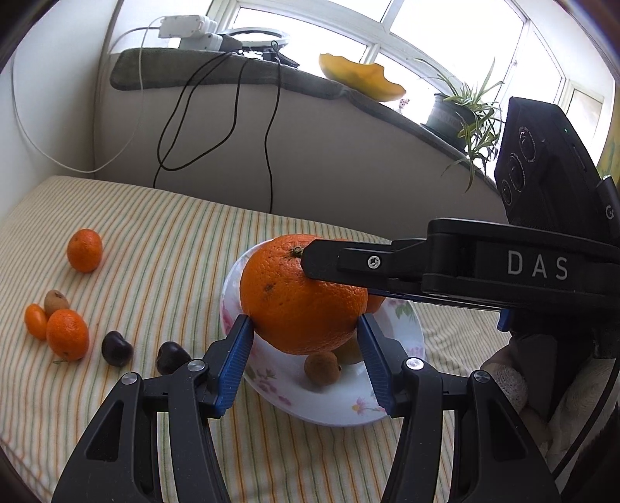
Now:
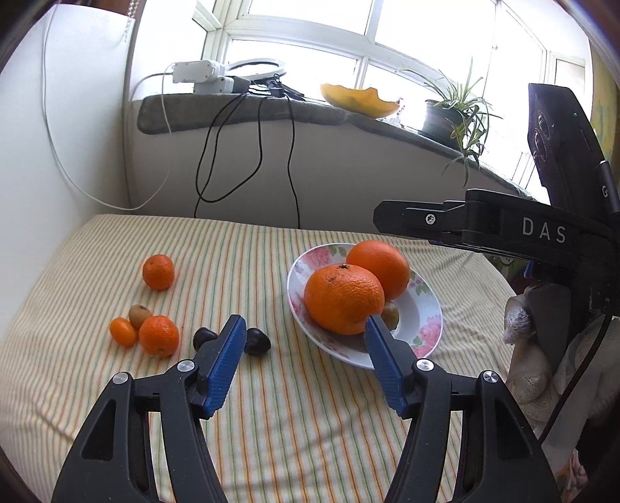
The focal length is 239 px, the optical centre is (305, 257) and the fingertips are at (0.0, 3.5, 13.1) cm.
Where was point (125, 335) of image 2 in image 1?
[37, 328]
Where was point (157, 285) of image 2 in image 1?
[80, 267]
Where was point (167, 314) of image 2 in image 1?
[84, 305]
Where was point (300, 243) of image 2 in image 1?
[261, 230]
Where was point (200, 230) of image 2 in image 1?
[148, 201]
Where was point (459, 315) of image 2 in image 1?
[442, 343]
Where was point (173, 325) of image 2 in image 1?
[81, 325]
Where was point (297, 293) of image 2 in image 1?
[235, 299]
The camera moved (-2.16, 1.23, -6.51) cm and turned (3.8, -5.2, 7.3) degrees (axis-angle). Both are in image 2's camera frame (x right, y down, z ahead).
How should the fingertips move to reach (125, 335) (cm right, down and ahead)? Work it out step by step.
Same point in image 1: (37, 328)
Lens distortion: too large to triangulate
Depth by eye ≈ 15.9 cm
Right of the camera ≈ -16.0 cm
Down from the camera ≈ 6.9 cm
From the fingertips = (right, down, depth) − fingertips = (-16.0, 6.9, 15.9) − (0.0, 3.5, 13.1) = (-16.0, 3.4, 2.8) cm
Would closing now pinch that exact spot? no
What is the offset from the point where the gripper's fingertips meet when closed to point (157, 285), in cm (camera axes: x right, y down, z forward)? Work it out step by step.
Same point in image 1: (80, 267)
Lens distortion: too large to triangulate
Depth by eye ≈ 21.6 cm
Right of the camera ≈ -15.6 cm
Down from the camera ≈ 3.0 cm
From the fingertips = (right, down, depth) − fingertips = (-15.6, 3.0, 21.6) − (0.0, 3.5, 13.1) = (-15.6, -0.5, 8.5) cm
Would closing now pinch that exact spot? no
